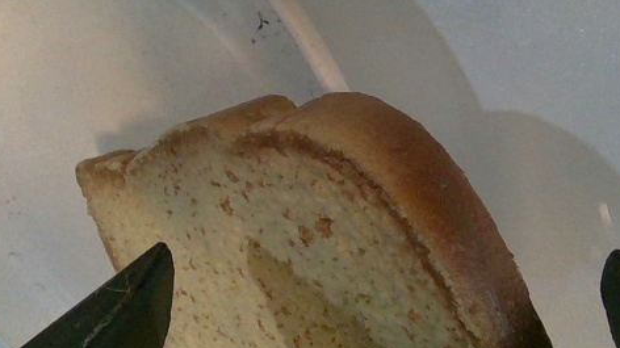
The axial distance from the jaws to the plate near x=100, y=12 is nine centimetres.
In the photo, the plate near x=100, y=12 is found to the left of the gripper.
